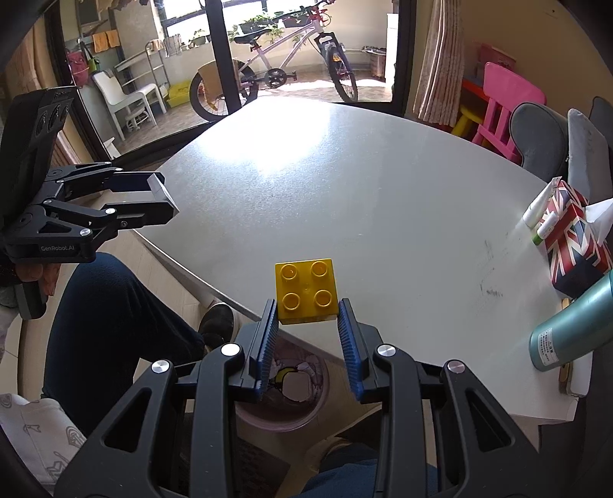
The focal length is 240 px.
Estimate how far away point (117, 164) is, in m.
1.25
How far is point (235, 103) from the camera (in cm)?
117.4
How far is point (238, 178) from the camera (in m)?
0.37
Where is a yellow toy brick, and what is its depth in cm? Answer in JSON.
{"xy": [307, 289], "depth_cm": 12.1}
